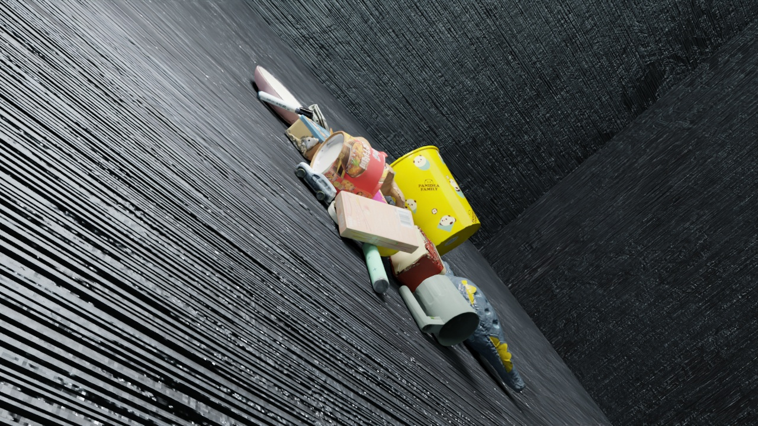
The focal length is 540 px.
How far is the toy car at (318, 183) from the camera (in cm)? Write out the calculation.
Edges: (299, 163), (332, 200)
Physical size ≈ 9.2 cm
Size in the image = sqrt((332 - 299)^2 + (200 - 163)^2) = 50 px
Depth = focal length * physical size / size in the image = 540 * 9.2 / 50 = 99.4 cm
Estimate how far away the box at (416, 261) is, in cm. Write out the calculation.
Edges: (418, 227), (412, 291)
Physical size ≈ 12.9 cm
Size in the image = sqrt((418 - 412)^2 + (291 - 227)^2) = 64 px
Depth = focal length * physical size / size in the image = 540 * 12.9 / 64 = 108.8 cm
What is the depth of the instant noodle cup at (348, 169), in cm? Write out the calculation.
Edges: (314, 153), (382, 174)
Physical size ≈ 14.1 cm
Size in the image = sqrt((382 - 314)^2 + (174 - 153)^2) = 71 px
Depth = focal length * physical size / size in the image = 540 * 14.1 / 71 = 107.2 cm
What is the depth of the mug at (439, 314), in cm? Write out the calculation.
Edges: (403, 285), (453, 345)
Physical size ≈ 13.9 cm
Size in the image = sqrt((453 - 403)^2 + (345 - 285)^2) = 78 px
Depth = focal length * physical size / size in the image = 540 * 13.9 / 78 = 96.2 cm
